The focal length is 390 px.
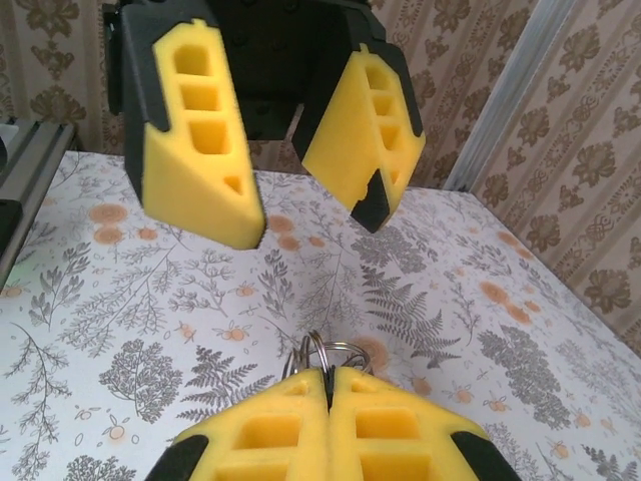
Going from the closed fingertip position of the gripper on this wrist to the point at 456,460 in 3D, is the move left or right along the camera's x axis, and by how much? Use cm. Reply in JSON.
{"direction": "right", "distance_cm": 1.8}

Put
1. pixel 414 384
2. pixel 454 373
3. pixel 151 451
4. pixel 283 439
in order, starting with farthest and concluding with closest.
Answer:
pixel 454 373 → pixel 414 384 → pixel 151 451 → pixel 283 439

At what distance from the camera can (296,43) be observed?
6.01 inches

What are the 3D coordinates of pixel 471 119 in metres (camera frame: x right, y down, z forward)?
(0.296, -0.241, 0.779)

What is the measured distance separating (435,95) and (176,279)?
57.3 cm

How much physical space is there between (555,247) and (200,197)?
70.4 centimetres

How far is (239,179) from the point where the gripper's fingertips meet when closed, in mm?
58

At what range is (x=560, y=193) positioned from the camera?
65.8 cm

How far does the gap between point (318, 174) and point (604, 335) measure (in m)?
0.540

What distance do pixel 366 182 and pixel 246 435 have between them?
9.5 centimetres

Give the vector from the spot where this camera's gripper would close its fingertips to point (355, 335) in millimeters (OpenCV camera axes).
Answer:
(31, 61, 307)

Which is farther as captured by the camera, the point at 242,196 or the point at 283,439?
the point at 242,196

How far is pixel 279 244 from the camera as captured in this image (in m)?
0.487

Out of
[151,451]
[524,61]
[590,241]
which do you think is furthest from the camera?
[524,61]

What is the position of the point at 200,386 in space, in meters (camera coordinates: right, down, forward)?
(-0.098, 0.117, 0.312)

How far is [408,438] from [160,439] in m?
0.261

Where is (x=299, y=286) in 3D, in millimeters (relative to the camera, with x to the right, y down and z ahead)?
(-26, 51, 436)

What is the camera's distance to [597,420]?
1.302 feet

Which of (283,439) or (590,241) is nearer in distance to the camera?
(283,439)

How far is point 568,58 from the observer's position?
2.141 ft

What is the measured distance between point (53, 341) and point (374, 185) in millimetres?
305

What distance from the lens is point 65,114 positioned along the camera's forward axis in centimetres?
56.9

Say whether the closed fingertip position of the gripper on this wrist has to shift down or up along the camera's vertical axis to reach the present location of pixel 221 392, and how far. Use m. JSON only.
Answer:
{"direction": "down", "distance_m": 0.086}

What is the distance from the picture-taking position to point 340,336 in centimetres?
39.3

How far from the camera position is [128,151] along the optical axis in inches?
4.70

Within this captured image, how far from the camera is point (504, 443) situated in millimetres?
345

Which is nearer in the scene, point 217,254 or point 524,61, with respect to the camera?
point 217,254
